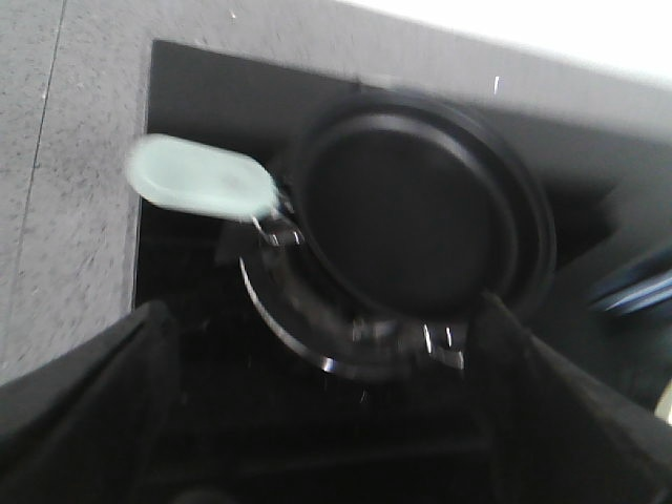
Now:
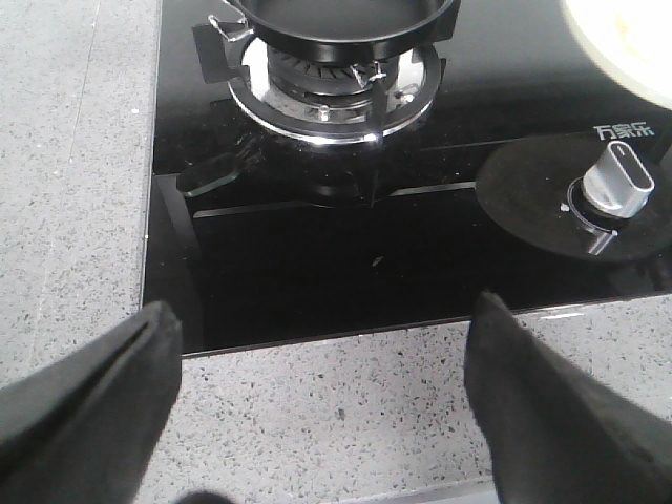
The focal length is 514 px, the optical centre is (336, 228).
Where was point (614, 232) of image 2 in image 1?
out of view
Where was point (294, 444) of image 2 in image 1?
out of view
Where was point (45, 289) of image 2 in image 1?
out of view
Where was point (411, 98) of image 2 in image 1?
hidden
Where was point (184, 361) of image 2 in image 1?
out of view
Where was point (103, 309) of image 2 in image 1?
out of view
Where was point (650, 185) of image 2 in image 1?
out of view
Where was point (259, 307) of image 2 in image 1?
out of view
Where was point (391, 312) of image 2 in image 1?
out of view
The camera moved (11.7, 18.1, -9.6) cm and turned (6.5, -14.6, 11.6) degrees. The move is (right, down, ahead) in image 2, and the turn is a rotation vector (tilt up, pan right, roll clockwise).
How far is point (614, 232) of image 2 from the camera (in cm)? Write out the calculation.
Match in image 1: out of view, so can't triangulate
Depth by eye ≈ 34.8 cm
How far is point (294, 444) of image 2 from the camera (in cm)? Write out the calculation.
Match in image 1: out of view, so can't triangulate
Depth by eye ≈ 26.7 cm
